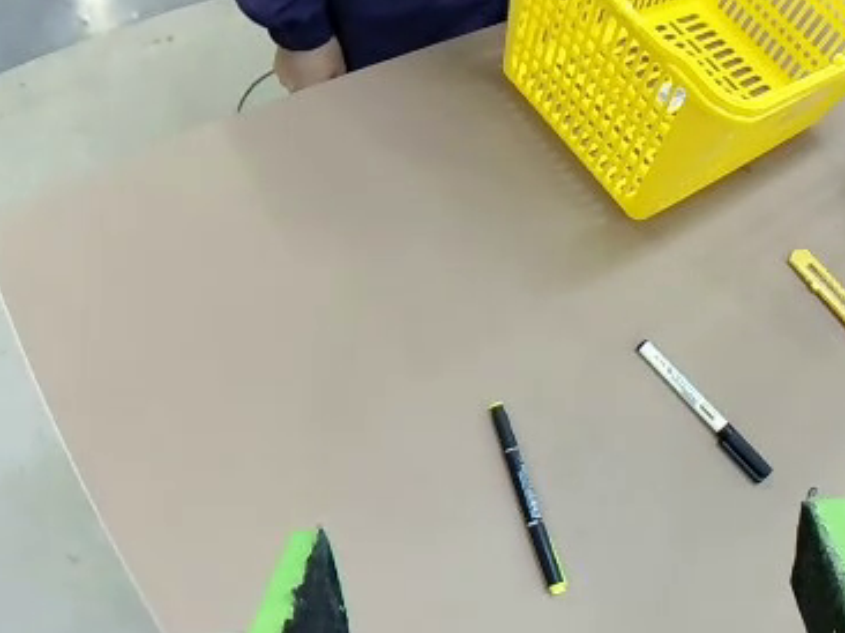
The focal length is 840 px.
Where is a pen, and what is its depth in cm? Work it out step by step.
Location: (728, 435)
Edge pixels: (641, 342), (764, 477)
Size in the image = sqrt((764 - 641)**2 + (477 - 342)**2) = 183 px
True size ~ 13.7 cm
Distance from the camera = focal length * true size / size in the image = 840 * 13.7 / 183 = 62.9 cm
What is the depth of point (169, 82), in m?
1.73
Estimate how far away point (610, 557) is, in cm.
53.3
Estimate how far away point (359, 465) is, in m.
0.52
